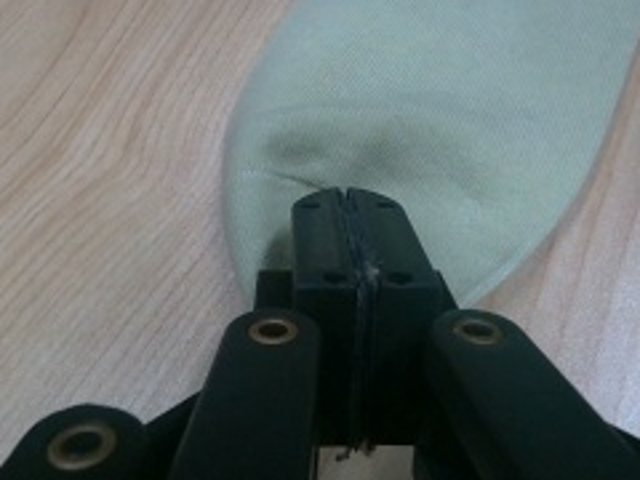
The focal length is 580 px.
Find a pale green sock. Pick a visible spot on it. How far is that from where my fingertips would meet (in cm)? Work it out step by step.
Where the fingertips would meet: pixel (337, 260), depth ≈ 11.4 cm
Pale green sock: pixel (436, 86), depth ≈ 11.1 cm
Forward = object depth − fingertip depth = 11.1 − 11.4 = -0.3 cm
Right of the fingertips ≈ 1.9 cm
Down from the fingertips ≈ -3.3 cm
Straight-line distance = √(forward² + right² + down²) = √((-0.3)² + 1.9² + (-3.3)²) = 3.8 cm
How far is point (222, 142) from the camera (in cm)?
12.8
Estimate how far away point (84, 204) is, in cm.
12.8
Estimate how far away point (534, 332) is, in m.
0.104
